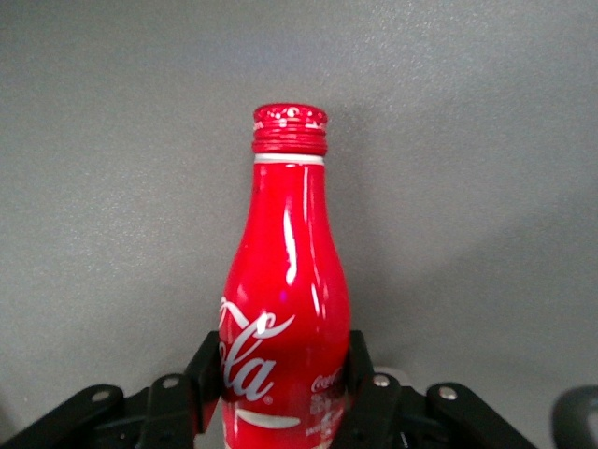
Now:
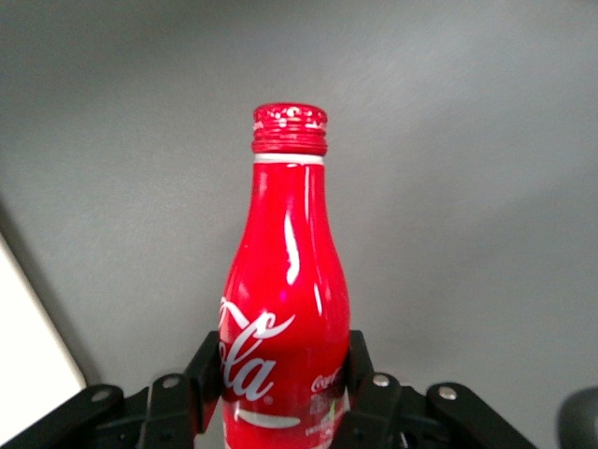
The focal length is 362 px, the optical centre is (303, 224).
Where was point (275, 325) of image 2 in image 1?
moved
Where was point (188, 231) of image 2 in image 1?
[162, 233]
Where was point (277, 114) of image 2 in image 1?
moved
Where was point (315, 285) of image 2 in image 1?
moved
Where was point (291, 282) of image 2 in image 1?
moved
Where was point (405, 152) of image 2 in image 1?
[543, 77]
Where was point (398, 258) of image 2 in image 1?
[529, 272]
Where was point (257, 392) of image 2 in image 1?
moved
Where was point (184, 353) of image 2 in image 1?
hidden
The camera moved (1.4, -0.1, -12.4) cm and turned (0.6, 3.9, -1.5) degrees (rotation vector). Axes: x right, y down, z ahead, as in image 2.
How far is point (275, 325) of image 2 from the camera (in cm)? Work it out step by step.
Match in image 1: it moved, so can't triangulate
Depth ≈ 11.4 cm
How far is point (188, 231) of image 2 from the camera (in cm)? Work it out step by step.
Match in image 1: (162, 233)
Lens distortion: small
With the camera's turn undone = (162, 233) rotated by (-0.6, -3.9, 1.5) degrees = (133, 233)
Disparity in x = 133 - 188 = -55 px
Pixels from centre = 133 - 303 = -170 px
Depth = (focal length * move right - pixels from centre * move ahead) / disparity = (362 * 1.4 - (-170) * (-12.4)) / (-55) = (506.8 - 2108) / (-55) = -1601.2 / (-55) = 29.1 cm
